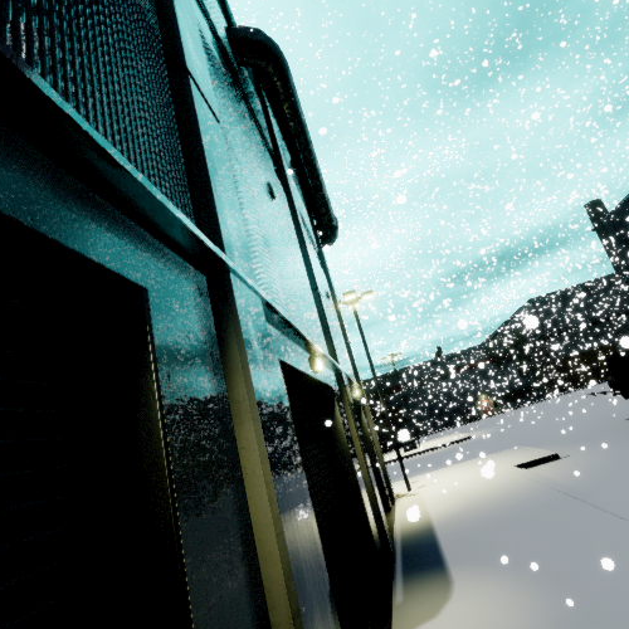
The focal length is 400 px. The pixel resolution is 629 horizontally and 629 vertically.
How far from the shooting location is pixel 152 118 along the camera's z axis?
3.67 meters

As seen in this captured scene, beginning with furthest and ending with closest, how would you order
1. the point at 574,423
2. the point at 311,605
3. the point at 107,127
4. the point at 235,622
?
1. the point at 574,423
2. the point at 311,605
3. the point at 107,127
4. the point at 235,622

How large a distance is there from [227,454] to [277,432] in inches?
28.5

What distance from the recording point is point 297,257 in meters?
11.2

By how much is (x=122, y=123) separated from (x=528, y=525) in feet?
36.9

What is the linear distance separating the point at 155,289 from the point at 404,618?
741 centimetres

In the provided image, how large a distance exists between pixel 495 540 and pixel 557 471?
757cm

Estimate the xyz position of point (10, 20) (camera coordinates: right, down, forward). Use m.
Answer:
(-1.55, -1.51, 2.15)

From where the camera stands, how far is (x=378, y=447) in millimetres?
18188

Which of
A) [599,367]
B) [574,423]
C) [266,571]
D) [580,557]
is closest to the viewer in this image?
[266,571]

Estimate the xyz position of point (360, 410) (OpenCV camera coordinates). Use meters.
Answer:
(2.07, 4.18, 17.72)

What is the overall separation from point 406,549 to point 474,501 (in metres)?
3.86

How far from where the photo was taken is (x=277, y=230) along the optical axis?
355 inches

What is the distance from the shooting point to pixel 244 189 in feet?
22.3

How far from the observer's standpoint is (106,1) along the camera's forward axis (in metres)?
3.43

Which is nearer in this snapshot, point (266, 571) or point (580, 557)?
point (266, 571)

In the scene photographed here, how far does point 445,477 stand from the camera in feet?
63.7

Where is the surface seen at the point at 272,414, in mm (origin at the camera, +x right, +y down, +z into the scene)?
(-370, 906, 3769)

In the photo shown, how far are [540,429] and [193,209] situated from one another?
31244mm

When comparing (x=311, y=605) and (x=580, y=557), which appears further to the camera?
(x=580, y=557)

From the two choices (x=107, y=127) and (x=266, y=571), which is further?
(x=266, y=571)

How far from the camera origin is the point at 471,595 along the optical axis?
7055mm

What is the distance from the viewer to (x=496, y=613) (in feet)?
20.4
